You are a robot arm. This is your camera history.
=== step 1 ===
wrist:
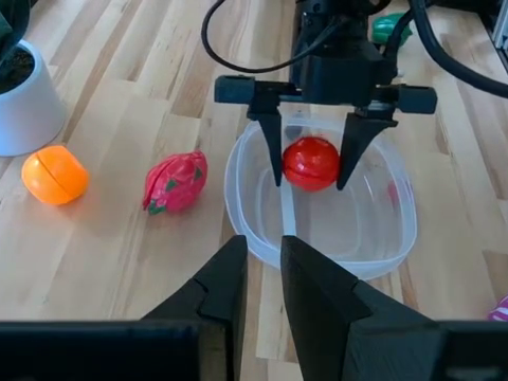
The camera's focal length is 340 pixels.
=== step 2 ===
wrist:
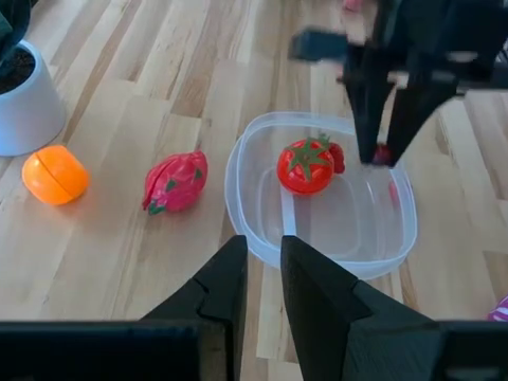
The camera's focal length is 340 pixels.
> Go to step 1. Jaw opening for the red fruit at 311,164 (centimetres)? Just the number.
5.2
